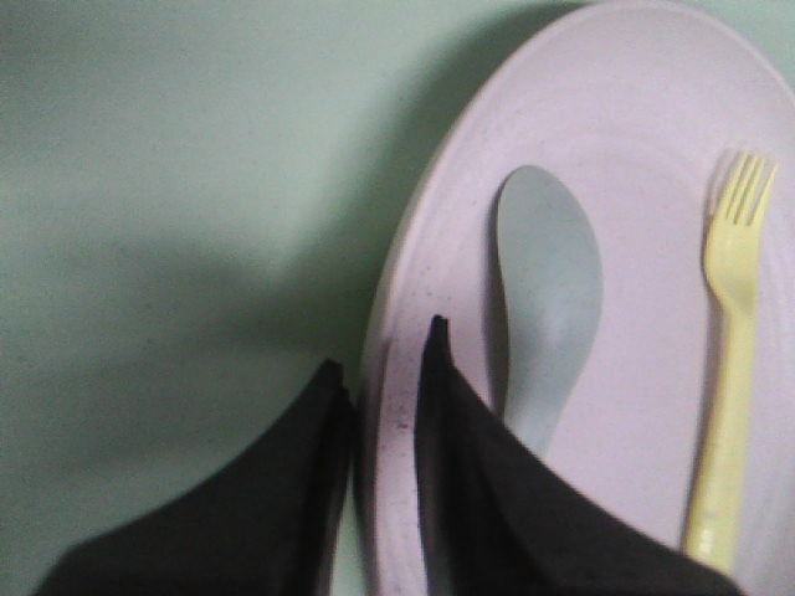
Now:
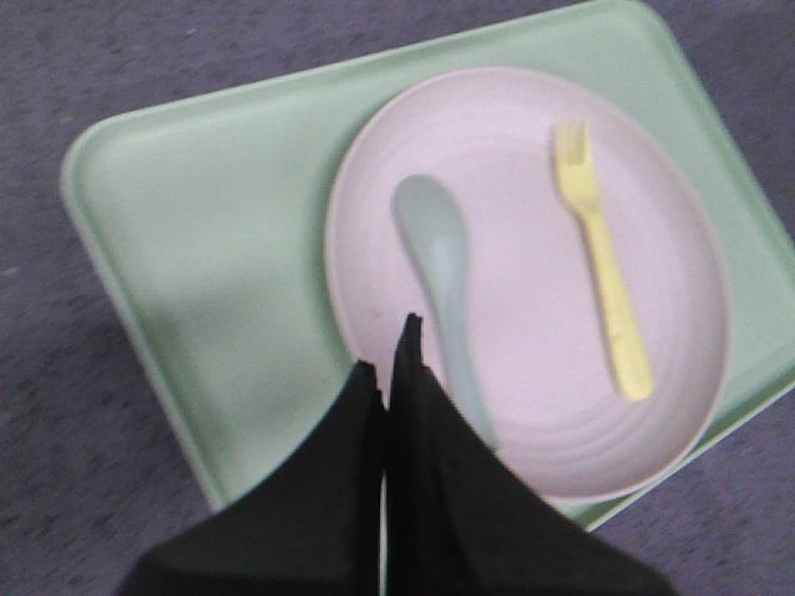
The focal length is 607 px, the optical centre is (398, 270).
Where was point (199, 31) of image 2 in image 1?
out of view
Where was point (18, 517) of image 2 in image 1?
out of view
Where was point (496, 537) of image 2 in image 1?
on the gripper
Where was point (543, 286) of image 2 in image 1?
[649, 408]
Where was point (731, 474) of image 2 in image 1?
out of view
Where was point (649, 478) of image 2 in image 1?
out of view
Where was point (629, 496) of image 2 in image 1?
out of view
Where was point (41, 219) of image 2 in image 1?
out of view
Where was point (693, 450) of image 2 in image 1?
out of view
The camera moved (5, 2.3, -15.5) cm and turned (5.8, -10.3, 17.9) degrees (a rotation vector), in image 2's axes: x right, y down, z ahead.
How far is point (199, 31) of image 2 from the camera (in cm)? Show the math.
Same point in image 1: out of view, so can't triangulate
Estimated depth ≈ 30.7 cm
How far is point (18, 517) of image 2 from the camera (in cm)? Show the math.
Same point in image 1: out of view, so can't triangulate
Estimated depth ≈ 23.4 cm
